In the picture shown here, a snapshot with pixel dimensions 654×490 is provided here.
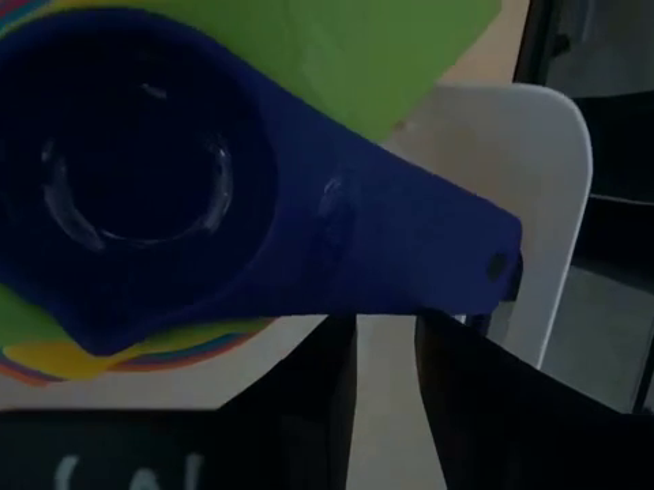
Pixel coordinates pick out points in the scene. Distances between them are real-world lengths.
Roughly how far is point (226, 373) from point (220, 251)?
0.092 meters

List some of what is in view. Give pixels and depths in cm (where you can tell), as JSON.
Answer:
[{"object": "measuring cups", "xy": [143, 177], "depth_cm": 10.7}, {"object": "white basket", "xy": [544, 204]}]

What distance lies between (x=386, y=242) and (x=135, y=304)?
2.52 inches

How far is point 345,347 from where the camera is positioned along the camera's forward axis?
0.260 ft

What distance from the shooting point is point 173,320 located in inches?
4.07

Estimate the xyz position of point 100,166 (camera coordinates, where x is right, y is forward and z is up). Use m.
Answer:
(-0.052, 0.104, 0.018)

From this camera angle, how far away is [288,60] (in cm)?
10.8

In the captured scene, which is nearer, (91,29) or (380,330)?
(91,29)

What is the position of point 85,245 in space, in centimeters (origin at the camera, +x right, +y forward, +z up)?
(-5.6, 10.4, 0.0)

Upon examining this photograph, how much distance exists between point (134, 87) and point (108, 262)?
0.132ft

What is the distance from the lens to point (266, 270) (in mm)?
108

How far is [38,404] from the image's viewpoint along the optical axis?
15.9 centimetres

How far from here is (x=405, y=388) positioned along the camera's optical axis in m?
0.223

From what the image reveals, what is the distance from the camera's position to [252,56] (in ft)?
0.345

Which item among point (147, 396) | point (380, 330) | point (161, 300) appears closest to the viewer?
point (161, 300)

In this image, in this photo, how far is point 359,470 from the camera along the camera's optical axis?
223 millimetres

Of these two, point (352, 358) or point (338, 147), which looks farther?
point (338, 147)

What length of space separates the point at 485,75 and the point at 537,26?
0.140 feet
